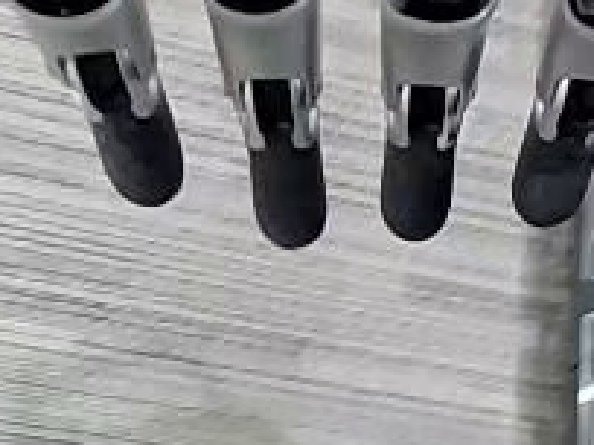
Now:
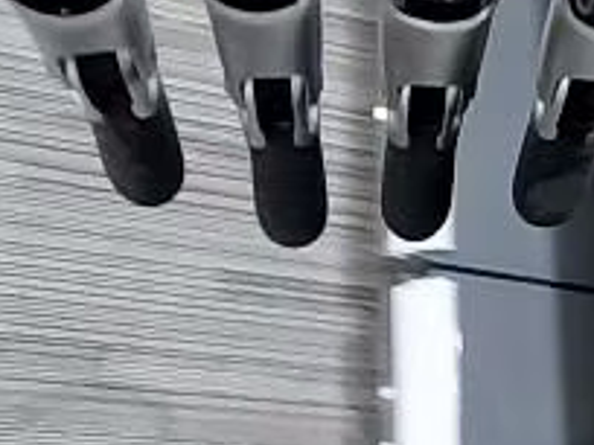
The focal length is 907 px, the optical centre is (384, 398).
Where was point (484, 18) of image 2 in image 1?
on the gripper
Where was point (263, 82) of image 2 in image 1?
on the gripper
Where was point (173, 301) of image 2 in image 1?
[362, 302]
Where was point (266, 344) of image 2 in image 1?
[452, 349]
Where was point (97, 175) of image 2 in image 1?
hidden
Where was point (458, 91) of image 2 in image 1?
on the gripper
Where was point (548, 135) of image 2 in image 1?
on the gripper
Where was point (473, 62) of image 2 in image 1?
on the gripper
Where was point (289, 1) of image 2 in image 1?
on the gripper
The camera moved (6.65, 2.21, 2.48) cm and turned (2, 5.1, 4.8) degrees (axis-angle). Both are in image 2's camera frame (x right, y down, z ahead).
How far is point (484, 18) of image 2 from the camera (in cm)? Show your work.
Same point in image 1: it moves with the camera, so can't triangulate
Depth by eye ≈ 14.5 cm
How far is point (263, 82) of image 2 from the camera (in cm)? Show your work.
Same point in image 1: it moves with the camera, so can't triangulate
Depth by eye ≈ 15.5 cm
